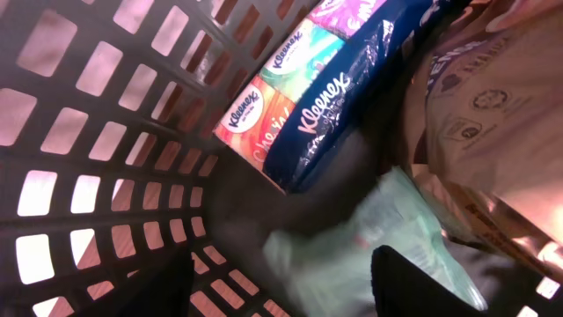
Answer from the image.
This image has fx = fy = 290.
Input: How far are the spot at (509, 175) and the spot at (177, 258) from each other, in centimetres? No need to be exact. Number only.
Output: 9
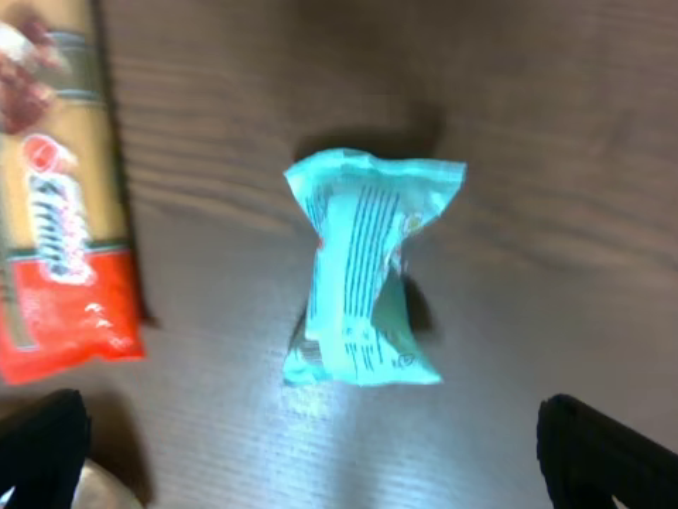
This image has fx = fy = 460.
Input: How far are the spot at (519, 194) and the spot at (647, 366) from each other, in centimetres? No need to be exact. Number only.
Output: 12
